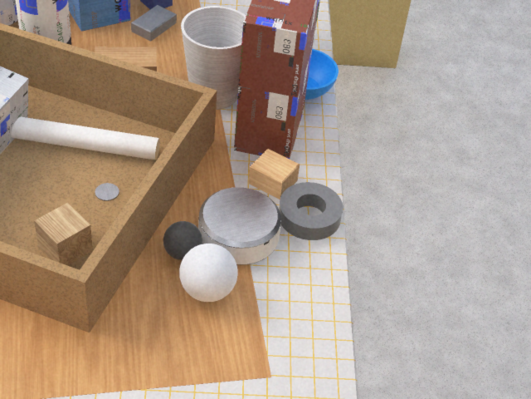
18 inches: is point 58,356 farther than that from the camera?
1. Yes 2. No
1
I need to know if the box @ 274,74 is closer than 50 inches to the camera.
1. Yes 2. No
1
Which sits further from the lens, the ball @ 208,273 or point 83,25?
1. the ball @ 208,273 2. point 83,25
2
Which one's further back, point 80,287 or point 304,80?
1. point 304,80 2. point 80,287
1
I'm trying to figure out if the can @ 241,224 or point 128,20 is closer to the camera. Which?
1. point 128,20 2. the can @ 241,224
2
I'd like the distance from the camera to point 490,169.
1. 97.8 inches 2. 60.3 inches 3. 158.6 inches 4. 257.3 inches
1
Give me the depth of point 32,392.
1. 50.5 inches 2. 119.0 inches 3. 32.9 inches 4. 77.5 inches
3
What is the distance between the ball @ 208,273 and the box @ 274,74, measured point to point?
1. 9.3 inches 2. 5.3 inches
1
